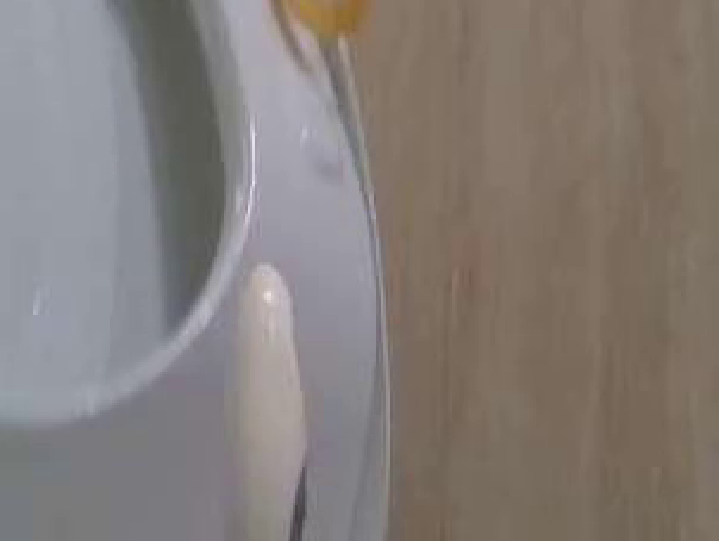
Q1. What's the depth to pixel <360, 229> in meters? Roughly is fine. Digits only.
A1. 0.38

Q2. Camera-wise, pixel <503, 477> or pixel <289, 10>, which is closer?
A2. pixel <289, 10>

Q3. Distance of pixel <565, 341> from the lens in meters? Roughly is fine. Digits only.
A3. 0.65

